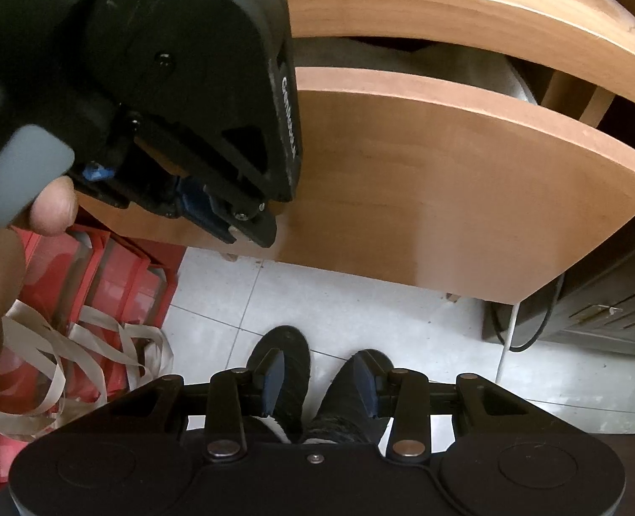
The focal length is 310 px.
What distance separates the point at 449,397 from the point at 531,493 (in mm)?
49

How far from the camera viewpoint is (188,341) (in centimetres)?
54.2

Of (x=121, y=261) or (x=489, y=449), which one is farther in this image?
(x=121, y=261)

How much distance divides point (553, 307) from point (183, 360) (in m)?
0.590

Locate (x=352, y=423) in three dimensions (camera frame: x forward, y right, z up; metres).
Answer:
(0.364, 0.045, -0.210)

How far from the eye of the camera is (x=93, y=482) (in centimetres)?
3.4

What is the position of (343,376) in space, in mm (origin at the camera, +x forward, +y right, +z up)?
(437, 38, -171)

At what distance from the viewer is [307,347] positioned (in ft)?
1.621

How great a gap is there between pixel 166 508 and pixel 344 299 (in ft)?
1.645

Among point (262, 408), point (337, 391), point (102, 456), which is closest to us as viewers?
point (102, 456)

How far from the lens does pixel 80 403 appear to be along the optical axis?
1.079ft

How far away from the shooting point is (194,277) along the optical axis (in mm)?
588

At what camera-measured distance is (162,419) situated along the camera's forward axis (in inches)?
2.39

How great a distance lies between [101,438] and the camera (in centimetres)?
4.7

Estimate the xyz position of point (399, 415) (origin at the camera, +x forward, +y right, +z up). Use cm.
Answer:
(6.6, 1.9, -3.7)

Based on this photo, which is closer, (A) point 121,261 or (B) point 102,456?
(B) point 102,456

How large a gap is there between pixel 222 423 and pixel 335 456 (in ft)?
0.087

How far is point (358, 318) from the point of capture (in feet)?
1.688

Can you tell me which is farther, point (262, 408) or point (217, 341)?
point (217, 341)

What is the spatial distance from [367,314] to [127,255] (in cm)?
40.9

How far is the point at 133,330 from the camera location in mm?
455

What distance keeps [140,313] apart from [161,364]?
0.103 metres

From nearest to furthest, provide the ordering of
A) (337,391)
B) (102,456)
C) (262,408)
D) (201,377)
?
(102,456)
(262,408)
(337,391)
(201,377)
